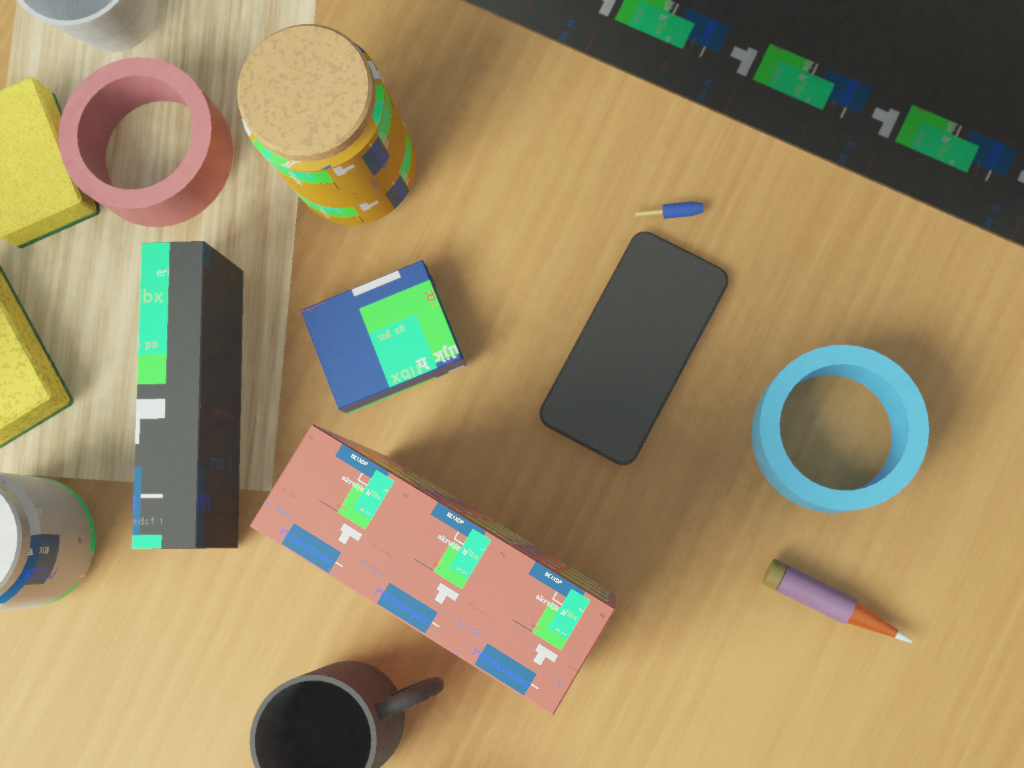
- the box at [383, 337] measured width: 3.3 in
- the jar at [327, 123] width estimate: 3.1 in
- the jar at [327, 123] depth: 28.2 in
